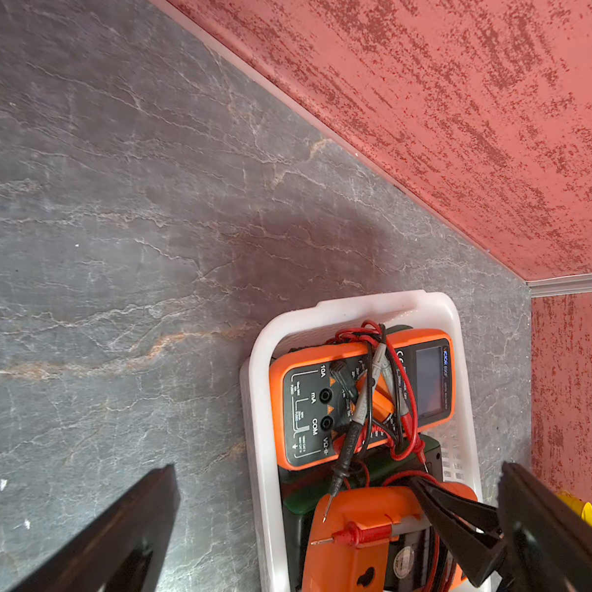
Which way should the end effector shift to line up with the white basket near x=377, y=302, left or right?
Right, judging by the image.
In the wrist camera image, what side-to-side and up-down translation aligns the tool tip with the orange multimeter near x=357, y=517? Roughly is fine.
It needs 1 centimetre to the right and 14 centimetres down.
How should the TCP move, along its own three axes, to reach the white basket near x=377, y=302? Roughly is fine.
In the end effector's own frame, reaching the white basket near x=377, y=302 takes a move of 4 centimetres right, 5 centimetres down and 19 centimetres forward.
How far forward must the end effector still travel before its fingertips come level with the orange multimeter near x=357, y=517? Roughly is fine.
Roughly 7 centimetres ahead of the tips.
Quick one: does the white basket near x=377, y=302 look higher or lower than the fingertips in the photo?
In the photo, the white basket near x=377, y=302 appears higher than the fingertips.
